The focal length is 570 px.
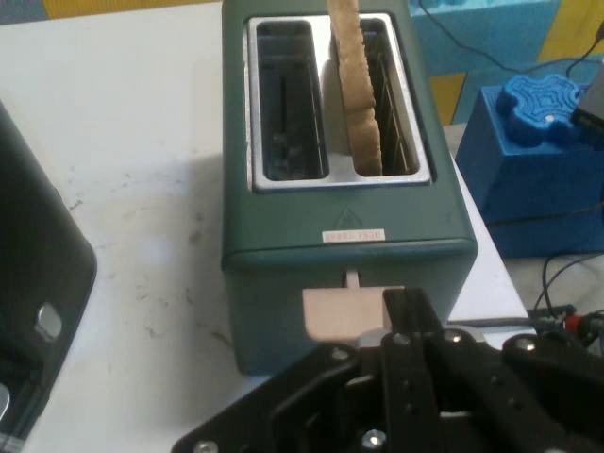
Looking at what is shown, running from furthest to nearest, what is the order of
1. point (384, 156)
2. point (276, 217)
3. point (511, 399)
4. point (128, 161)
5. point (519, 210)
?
point (519, 210)
point (128, 161)
point (384, 156)
point (276, 217)
point (511, 399)

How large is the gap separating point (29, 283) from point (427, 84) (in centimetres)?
26.3

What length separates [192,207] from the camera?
1.570 ft

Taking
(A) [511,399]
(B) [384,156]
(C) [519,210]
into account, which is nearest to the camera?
(A) [511,399]

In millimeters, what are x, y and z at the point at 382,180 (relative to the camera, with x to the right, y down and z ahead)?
(41, -23, 292)

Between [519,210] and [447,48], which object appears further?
[447,48]

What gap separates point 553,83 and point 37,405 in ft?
2.723

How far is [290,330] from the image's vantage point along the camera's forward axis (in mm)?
326

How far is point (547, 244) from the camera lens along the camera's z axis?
3.465ft

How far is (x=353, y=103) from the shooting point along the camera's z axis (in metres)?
0.288

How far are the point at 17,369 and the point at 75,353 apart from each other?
4.2 centimetres

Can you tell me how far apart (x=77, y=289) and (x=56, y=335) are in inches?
1.50

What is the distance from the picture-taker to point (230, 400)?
0.383 meters

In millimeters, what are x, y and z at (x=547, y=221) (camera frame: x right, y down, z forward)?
(423, -8, 995)

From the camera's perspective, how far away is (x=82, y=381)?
15.25 inches

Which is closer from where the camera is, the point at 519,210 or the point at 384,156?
the point at 384,156

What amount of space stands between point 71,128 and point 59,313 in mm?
214

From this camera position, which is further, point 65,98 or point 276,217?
point 65,98

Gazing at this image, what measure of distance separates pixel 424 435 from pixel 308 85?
0.993 ft

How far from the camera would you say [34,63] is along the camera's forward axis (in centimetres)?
57.6

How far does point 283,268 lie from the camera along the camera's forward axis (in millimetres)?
270

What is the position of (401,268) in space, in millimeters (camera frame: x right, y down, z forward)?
(48, 21, 279)

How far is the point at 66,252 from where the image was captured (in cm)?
38.4
